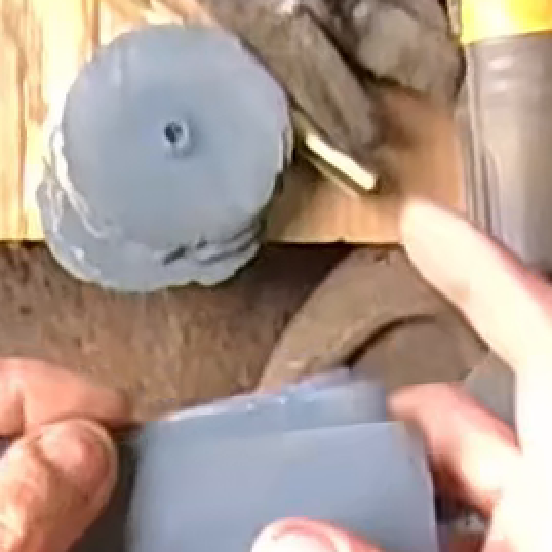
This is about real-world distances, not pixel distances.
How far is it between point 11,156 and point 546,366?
0.33 m

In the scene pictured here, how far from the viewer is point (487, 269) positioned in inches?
12.19

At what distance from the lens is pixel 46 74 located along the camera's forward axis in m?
0.57

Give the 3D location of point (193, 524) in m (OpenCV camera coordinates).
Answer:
(-0.019, 0.058, 0.309)

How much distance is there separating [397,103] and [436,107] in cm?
1.8

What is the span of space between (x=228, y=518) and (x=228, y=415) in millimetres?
26

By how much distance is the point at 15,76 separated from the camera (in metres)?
0.57

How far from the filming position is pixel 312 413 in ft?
1.05

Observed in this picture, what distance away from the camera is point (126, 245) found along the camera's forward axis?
575 millimetres

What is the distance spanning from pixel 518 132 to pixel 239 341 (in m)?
0.16

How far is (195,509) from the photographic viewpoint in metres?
0.31

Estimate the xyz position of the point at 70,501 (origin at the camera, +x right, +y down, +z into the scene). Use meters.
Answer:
(-0.046, 0.051, 0.296)

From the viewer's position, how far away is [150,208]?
571mm

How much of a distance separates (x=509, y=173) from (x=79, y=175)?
0.594 ft

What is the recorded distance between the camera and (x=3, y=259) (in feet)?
2.01

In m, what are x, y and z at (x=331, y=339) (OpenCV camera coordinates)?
(0.024, 0.028, 0.595)

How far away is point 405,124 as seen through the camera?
598mm

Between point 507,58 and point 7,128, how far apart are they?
215 mm
